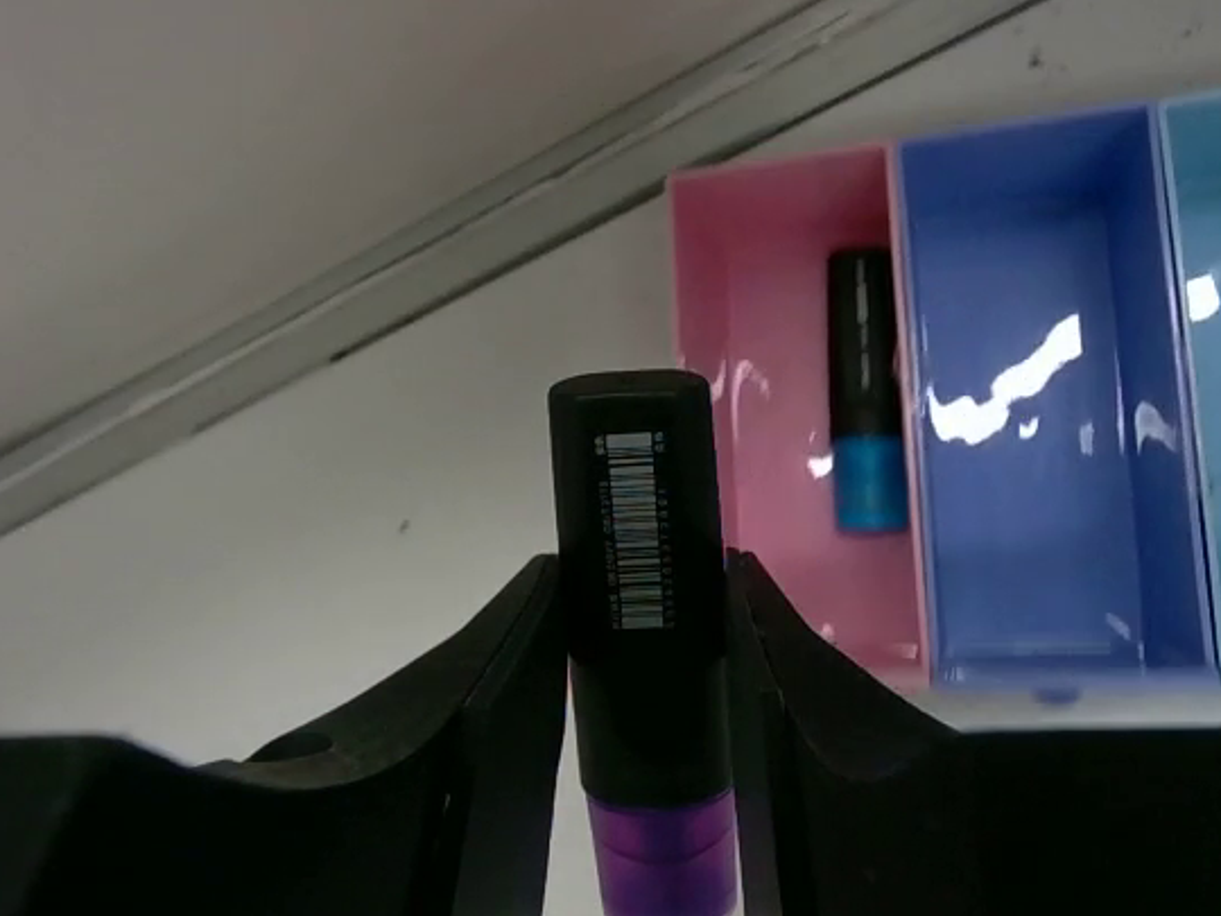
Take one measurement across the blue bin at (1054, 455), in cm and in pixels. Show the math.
Actual size ≈ 16.4 cm
Edge pixels: (1022, 125), (1076, 687)
Size in pixels = √((1076 - 1022)² + (687 - 125)²) = 565 px
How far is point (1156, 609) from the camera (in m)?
0.283
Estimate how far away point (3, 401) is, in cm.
42.5
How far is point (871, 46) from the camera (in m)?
0.359
